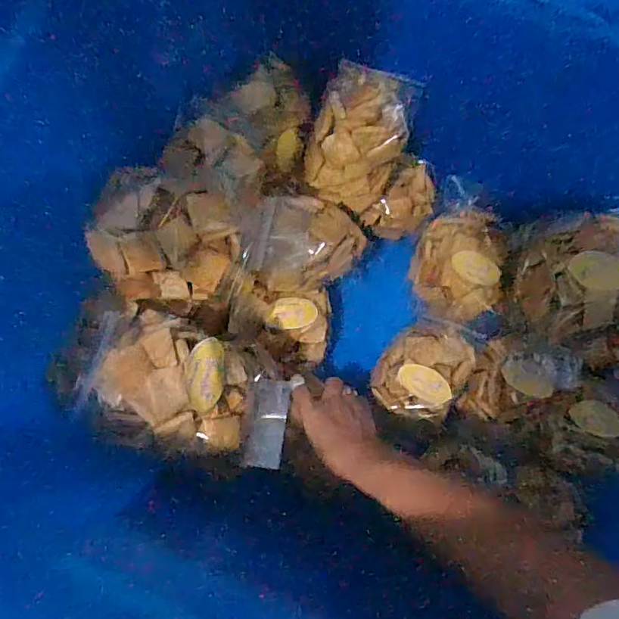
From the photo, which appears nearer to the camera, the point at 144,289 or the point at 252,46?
the point at 144,289

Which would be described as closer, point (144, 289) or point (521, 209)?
point (144, 289)

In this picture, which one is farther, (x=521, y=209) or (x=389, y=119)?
(x=521, y=209)

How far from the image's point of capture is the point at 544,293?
0.592m

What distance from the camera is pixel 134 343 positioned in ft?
1.380

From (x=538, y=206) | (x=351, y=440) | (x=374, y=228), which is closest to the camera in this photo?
(x=351, y=440)

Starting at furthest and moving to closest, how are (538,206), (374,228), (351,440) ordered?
(374,228), (538,206), (351,440)

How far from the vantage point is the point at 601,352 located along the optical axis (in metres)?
0.596

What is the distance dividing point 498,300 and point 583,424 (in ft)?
0.583

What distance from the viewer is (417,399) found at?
0.606m

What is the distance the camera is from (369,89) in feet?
1.674

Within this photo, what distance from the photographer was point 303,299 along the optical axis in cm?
61.9

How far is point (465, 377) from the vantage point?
61.6 centimetres

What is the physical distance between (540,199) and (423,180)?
14.3cm

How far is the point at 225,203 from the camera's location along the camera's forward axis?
0.514m

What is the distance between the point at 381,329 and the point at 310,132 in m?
0.276

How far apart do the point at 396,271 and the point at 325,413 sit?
239mm

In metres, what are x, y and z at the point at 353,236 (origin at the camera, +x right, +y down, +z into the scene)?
(0.051, -0.084, 0.582)

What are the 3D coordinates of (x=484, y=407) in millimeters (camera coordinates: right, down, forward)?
(216, 121, 622)

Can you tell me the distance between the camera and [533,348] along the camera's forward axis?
0.610m

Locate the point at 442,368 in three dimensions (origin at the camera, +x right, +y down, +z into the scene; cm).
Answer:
(15.9, 7.0, 60.4)

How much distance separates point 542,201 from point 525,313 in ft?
0.436

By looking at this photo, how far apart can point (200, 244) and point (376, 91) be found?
0.245 metres
